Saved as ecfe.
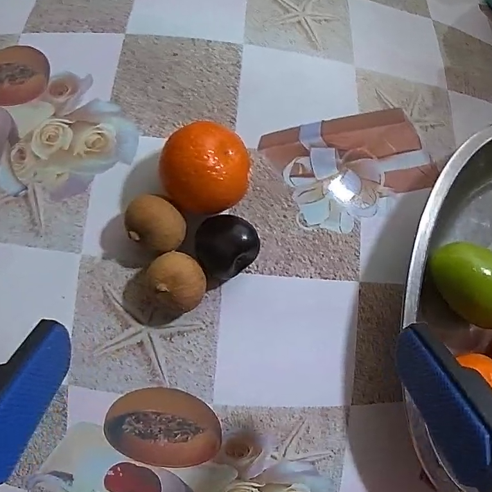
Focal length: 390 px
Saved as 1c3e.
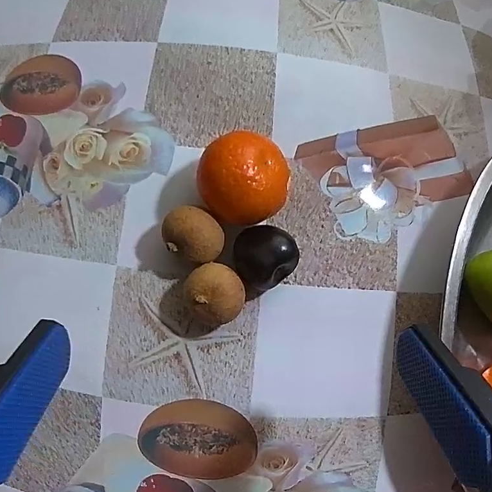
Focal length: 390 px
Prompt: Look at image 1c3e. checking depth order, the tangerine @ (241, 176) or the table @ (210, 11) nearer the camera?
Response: The tangerine.

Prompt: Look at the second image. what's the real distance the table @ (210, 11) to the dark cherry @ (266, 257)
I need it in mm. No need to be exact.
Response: 149 mm.

